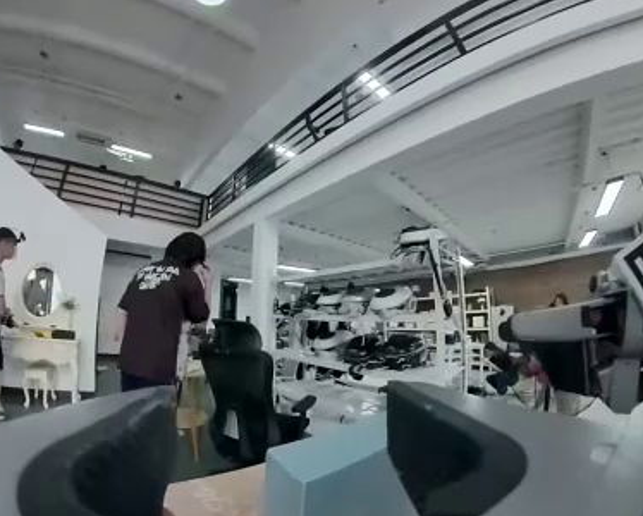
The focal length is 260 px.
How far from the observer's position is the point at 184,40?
12.124ft

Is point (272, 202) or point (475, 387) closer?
point (272, 202)

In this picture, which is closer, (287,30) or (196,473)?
(196,473)

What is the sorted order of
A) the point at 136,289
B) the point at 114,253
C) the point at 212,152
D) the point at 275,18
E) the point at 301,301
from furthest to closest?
the point at 212,152 > the point at 114,253 > the point at 275,18 > the point at 301,301 > the point at 136,289

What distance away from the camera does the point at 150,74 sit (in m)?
4.173

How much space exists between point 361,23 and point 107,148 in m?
7.011

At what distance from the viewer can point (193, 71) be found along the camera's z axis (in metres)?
4.425

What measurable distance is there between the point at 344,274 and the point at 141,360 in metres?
1.851

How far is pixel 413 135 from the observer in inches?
72.14

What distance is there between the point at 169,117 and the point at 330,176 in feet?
18.939

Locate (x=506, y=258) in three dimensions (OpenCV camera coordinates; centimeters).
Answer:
(450.2, 1.8, 574.8)

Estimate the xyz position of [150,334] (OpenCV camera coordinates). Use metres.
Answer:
(-0.864, 0.398, 1.121)

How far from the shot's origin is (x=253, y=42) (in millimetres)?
4071

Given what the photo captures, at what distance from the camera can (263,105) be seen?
14.083ft

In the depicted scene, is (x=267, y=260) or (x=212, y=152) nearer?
(x=267, y=260)

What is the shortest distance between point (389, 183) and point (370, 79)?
3.705 feet

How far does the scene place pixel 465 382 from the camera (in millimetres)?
1887

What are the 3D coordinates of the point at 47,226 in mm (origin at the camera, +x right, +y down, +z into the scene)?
(-3079, -374, 1981)

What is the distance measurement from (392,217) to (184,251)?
3.267 m

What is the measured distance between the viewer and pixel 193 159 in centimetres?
646.8

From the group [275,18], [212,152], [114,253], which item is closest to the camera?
[275,18]

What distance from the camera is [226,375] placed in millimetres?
1234

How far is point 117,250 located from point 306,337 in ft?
13.836
